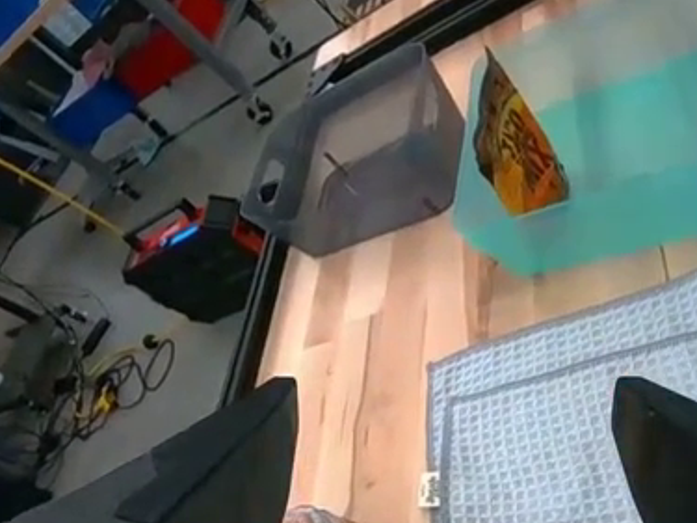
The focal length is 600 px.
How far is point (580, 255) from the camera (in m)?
0.39
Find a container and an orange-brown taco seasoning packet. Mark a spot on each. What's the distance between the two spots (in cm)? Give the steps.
Container: at (342, 138), depth ≈ 64.0 cm
Orange-brown taco seasoning packet: at (519, 166), depth ≈ 39.2 cm
Difference in the image plane ≈ 16.2 cm
Depth difference = 64.0 − 39.2 = 24.8 cm
Distance = √(difference in the image plane² + depth difference²) = √(16.2² + 24.8²) = 29.6 cm
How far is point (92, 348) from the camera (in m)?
2.95
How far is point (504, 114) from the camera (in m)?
0.38
